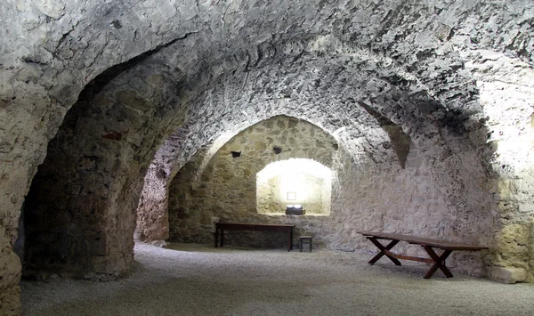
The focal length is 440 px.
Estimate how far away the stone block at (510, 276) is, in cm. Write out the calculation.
Endpoints: (489, 275), (527, 275)
Physical size ≈ 39.6 cm
Size in the image = 527 - 489 = 38 px
Distance = focal length * physical size / size in the image = 440 * 39.6 / 38 = 458.5 cm
